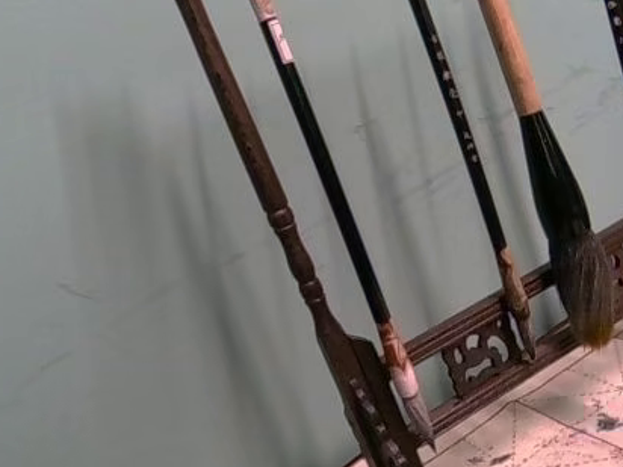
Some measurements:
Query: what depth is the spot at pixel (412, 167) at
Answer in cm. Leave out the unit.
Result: 41.9
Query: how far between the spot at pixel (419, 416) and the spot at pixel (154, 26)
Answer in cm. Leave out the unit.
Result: 26.1
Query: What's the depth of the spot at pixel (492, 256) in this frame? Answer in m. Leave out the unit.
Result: 0.450
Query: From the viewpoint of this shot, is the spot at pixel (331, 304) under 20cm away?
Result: no
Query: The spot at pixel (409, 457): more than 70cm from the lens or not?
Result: no
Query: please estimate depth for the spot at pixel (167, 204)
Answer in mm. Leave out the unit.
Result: 360
